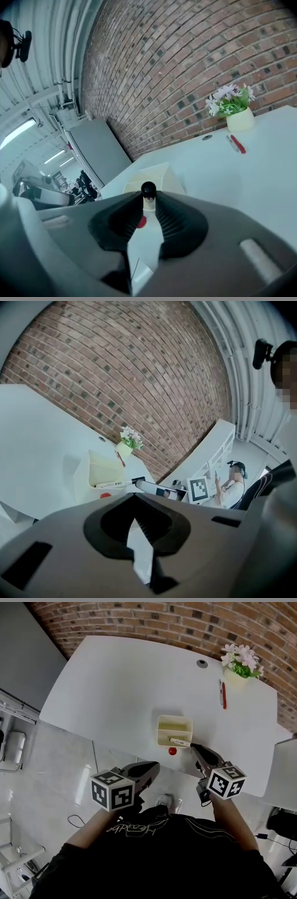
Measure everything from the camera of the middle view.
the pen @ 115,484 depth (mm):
211
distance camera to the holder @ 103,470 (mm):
207
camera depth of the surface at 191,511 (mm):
63
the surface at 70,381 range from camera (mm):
342
